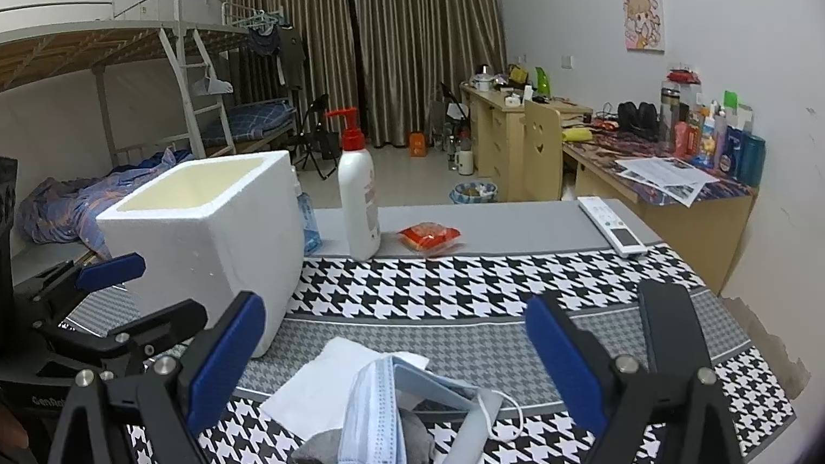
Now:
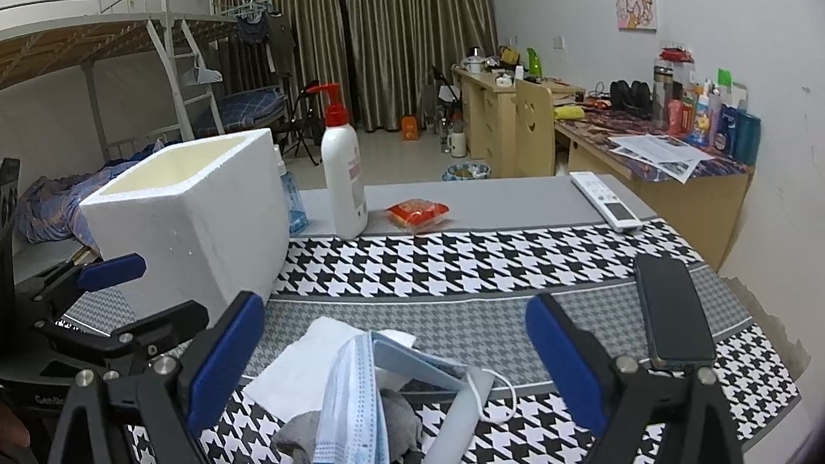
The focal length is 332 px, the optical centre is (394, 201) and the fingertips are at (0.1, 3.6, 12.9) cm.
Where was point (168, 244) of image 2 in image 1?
[189, 264]
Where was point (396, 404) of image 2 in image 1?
[411, 423]
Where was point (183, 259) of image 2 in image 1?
[204, 279]
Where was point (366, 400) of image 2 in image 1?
[386, 420]
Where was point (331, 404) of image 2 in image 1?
[353, 424]
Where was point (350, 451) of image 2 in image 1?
out of view
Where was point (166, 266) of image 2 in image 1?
[185, 285]
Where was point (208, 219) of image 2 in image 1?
[230, 242]
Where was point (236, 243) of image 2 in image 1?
[255, 265]
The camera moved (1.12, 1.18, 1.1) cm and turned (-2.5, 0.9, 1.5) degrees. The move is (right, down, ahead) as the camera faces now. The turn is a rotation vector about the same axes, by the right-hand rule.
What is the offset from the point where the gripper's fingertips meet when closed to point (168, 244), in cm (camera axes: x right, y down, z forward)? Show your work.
Same point in image 1: (189, 264)
Lens distortion: too large to triangulate
Depth by eye ≈ 22.7 cm
Right of the camera ≈ -18.7 cm
Down from the camera ≈ 3.5 cm
From the fingertips = (right, down, depth) - fingertips = (-18.7, 3.5, 22.7) - (0.1, 3.6, 12.9) = (-18.8, -0.1, 9.8) cm
Would the fingertips close on that exact spot? no
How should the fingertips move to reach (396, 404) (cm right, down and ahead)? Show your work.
Same point in image 1: (411, 423)
Lens distortion: too large to triangulate
Depth by eye ≈ 19.6 cm
Right of the camera ≈ 0.2 cm
Down from the camera ≈ 13.8 cm
From the fingertips = (right, down, depth) - fingertips = (0.2, 13.8, 19.6) - (0.1, 3.6, 12.9) = (0.1, 10.2, 6.7) cm
Would the fingertips close on that exact spot? no
